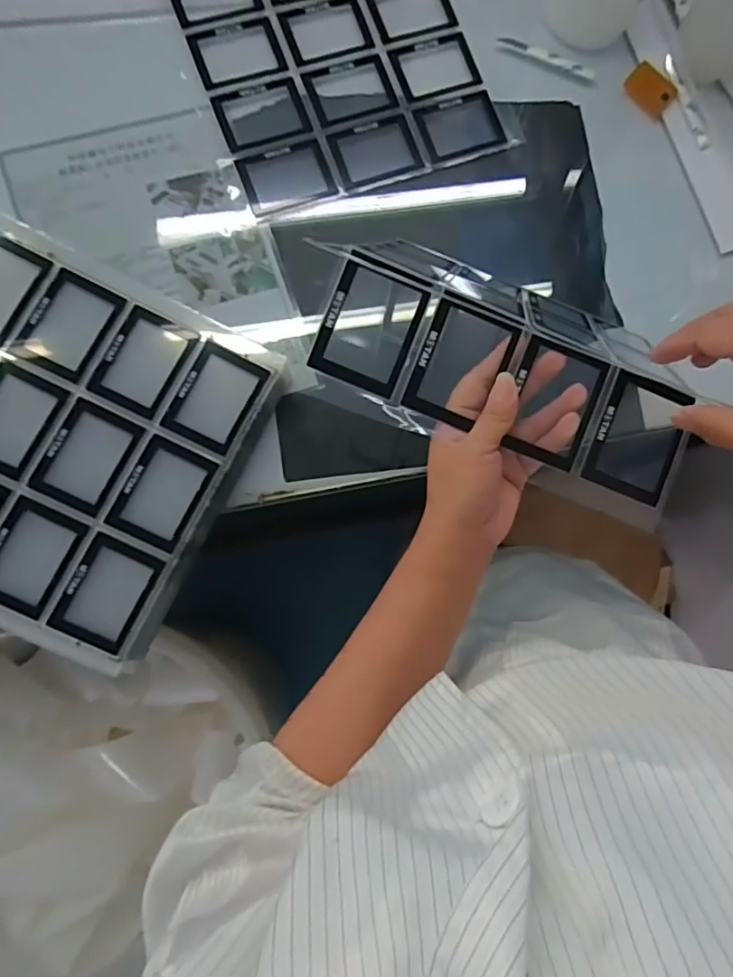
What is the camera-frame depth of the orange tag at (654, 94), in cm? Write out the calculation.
Edges: (630, 73), (669, 106)
True size across the line of sight ~ 5.6 cm
Size in pixels = sqrt((669 - 630)**2 + (106 - 73)**2) = 51 px
Focal length ~ 560 px
Distance = focal length * true size / size in pixels = 560 * 5.6 / 51 = 61.5 cm
